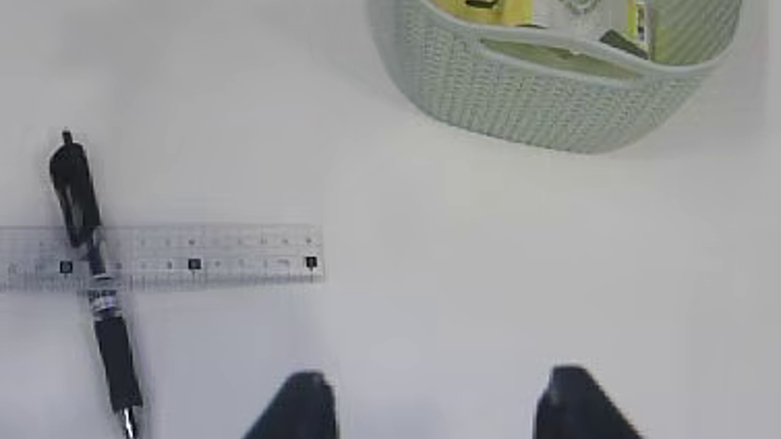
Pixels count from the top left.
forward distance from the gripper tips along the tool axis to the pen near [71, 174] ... 30.5 cm
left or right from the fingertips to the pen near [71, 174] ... Left
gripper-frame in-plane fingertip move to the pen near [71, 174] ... 14.8 cm to the left; 10.3 cm down
